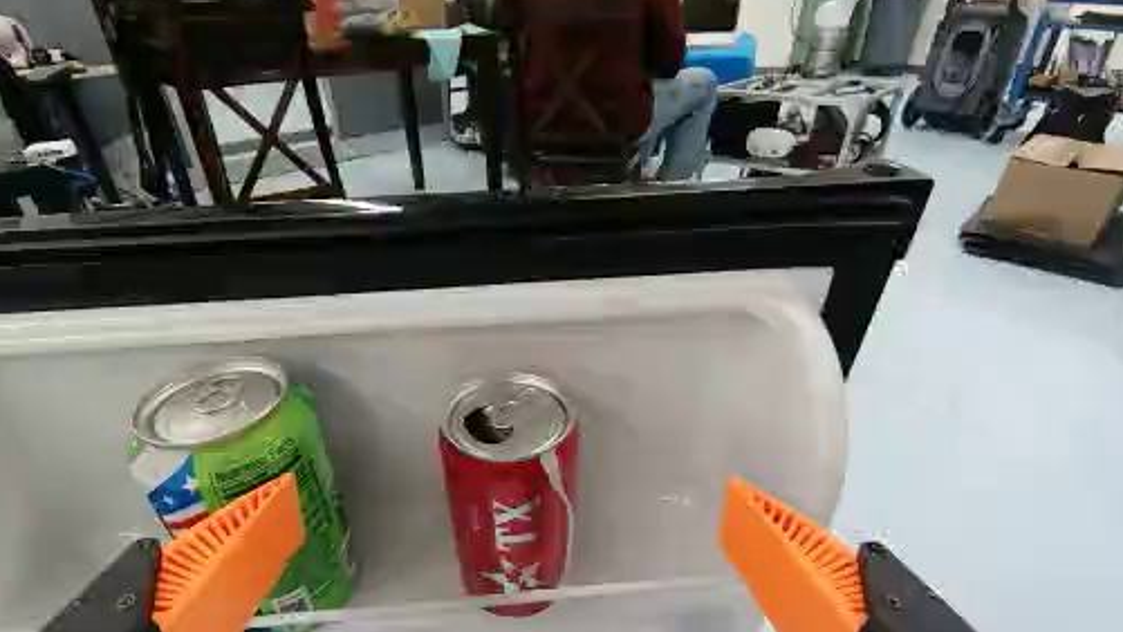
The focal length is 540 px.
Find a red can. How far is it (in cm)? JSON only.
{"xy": [512, 503], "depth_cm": 20.1}
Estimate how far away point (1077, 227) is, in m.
1.935
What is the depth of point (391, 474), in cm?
26.2
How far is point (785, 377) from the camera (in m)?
0.209
